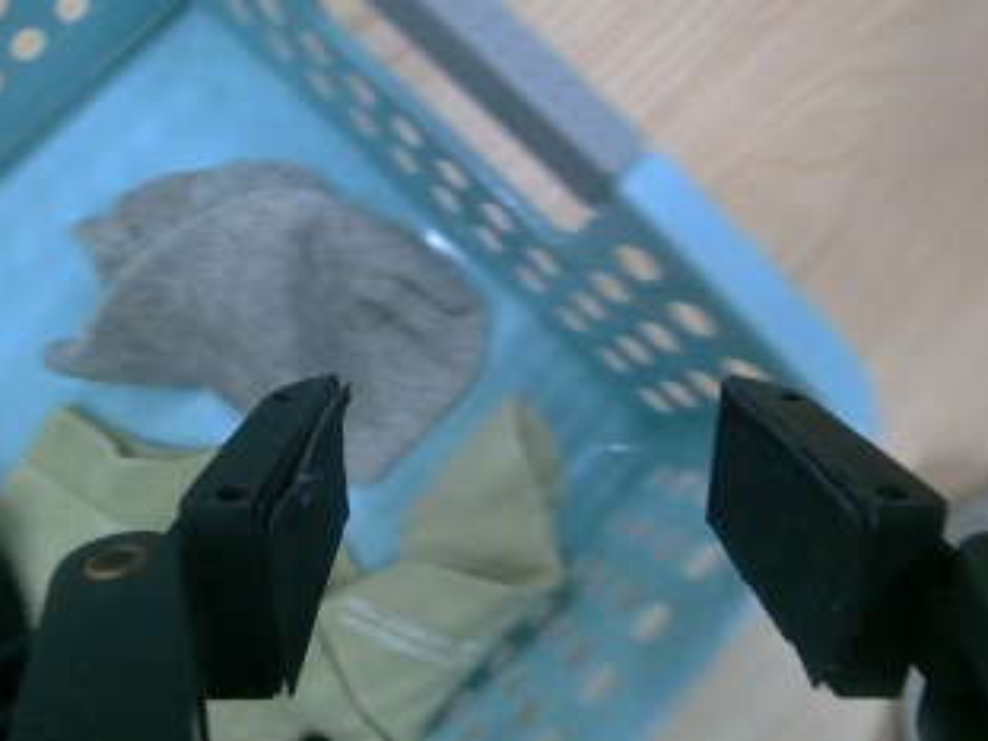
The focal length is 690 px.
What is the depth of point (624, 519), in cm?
17.4
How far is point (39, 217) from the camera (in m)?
0.191
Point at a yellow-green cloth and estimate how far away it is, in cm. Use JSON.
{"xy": [414, 618], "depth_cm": 16.3}
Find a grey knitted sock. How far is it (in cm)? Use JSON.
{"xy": [274, 290], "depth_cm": 16.4}
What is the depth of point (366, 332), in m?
0.180
